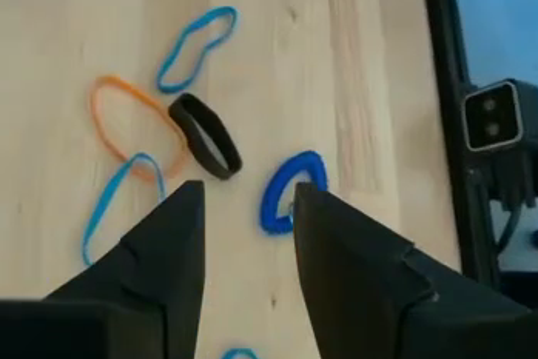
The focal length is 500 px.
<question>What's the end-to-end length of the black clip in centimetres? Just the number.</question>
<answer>5.7</answer>
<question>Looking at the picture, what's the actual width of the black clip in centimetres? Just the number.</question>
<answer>2.5</answer>
